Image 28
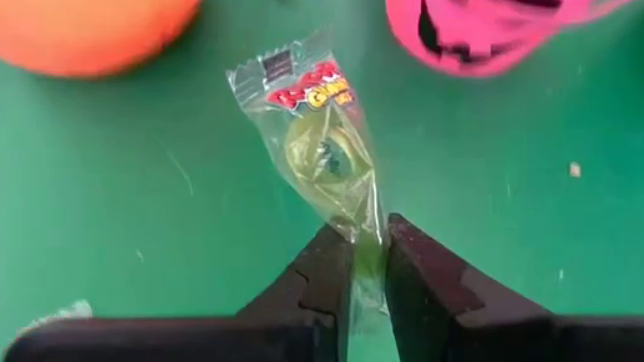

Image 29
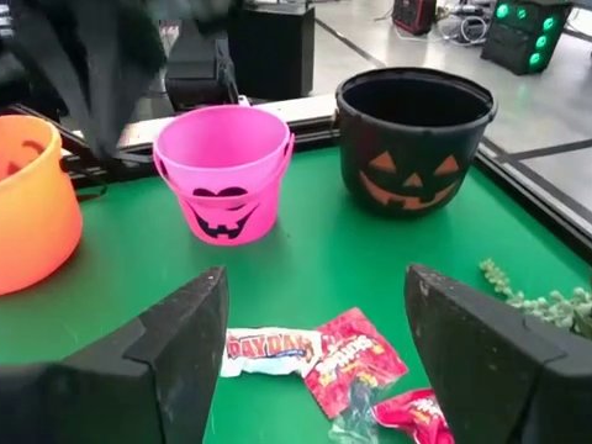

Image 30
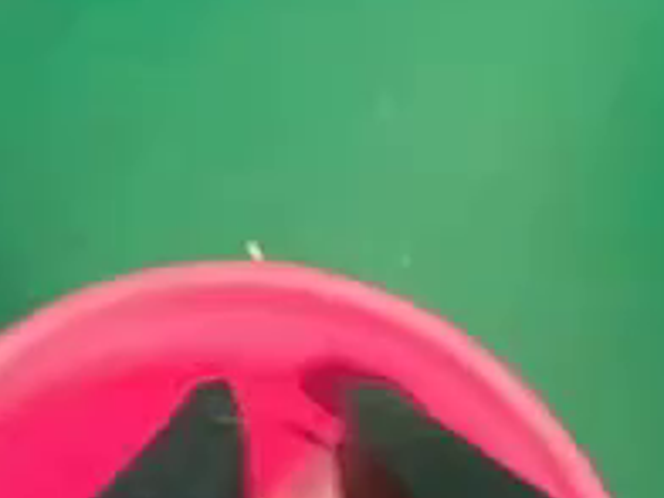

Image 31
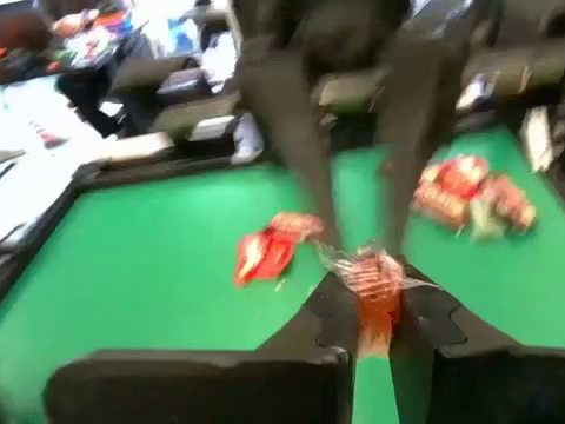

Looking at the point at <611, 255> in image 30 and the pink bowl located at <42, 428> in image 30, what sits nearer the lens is the pink bowl located at <42, 428> in image 30.
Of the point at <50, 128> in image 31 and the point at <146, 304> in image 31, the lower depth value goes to the point at <146, 304> in image 31.
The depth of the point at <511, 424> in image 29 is 2.6 inches.
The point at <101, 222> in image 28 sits 9.0 inches from the camera.
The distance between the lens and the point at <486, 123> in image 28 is 10.2 inches.
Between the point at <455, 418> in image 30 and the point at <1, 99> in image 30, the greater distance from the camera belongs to the point at <1, 99> in image 30.
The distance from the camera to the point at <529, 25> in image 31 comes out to 5.3 inches.
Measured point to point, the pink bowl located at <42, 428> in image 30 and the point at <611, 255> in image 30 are 7.6 inches apart.
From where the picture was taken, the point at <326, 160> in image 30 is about 14.4 inches away.
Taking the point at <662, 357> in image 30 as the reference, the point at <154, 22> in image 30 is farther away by 2.7 inches.
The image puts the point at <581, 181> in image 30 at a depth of 14.0 inches.
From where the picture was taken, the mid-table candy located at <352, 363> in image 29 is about 13.7 inches away.
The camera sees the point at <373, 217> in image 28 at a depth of 4.3 inches.
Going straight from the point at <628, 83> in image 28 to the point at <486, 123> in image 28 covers 4.4 inches.
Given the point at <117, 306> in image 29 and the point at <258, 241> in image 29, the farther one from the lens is the point at <258, 241> in image 29.
